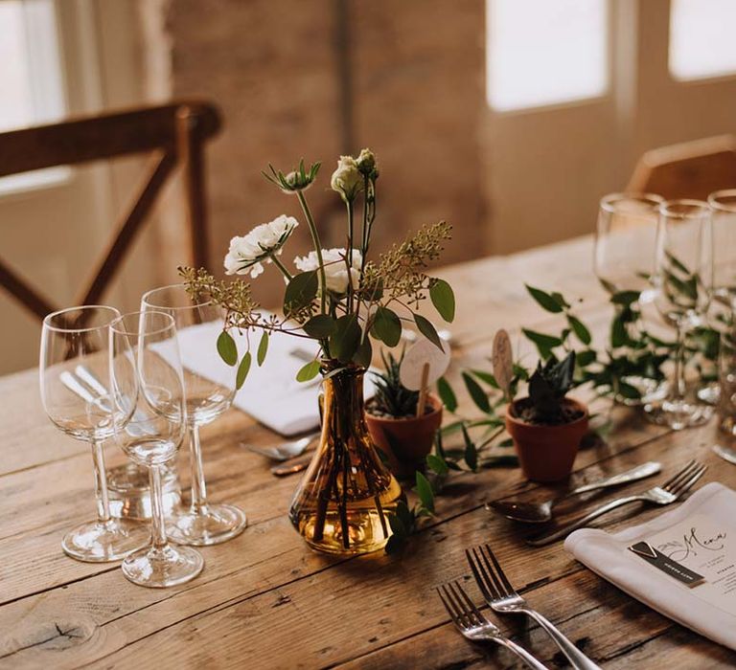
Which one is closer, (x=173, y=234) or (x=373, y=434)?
(x=373, y=434)

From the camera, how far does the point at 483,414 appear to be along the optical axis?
1430 mm

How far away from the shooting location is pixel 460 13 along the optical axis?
12.0ft

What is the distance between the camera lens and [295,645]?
95 centimetres

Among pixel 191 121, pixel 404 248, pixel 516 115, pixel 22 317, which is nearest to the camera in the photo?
pixel 404 248

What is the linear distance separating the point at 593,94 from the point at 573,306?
9.30ft

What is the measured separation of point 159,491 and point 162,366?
131 millimetres

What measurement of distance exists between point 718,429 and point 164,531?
73 cm

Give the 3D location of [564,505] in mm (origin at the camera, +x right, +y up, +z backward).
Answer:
(225, -195, -1182)

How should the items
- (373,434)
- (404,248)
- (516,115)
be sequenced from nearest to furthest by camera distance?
(404,248), (373,434), (516,115)

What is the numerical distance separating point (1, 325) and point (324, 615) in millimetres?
2328

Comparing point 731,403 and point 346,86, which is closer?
point 731,403

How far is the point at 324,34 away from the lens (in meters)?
3.36

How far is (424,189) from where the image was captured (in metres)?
3.76

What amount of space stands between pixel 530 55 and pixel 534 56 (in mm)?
21

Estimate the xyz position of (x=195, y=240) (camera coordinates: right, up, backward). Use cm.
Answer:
(-41, 22, -246)

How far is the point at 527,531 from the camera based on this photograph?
1134 mm

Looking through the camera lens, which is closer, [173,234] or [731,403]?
[731,403]

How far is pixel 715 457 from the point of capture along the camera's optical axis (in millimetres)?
1294

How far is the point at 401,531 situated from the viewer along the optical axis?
3.53 ft

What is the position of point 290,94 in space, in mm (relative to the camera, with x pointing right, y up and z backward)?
(-248, 774, -3324)

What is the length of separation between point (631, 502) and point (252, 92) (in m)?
2.36

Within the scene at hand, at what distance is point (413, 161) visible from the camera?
3.70 m
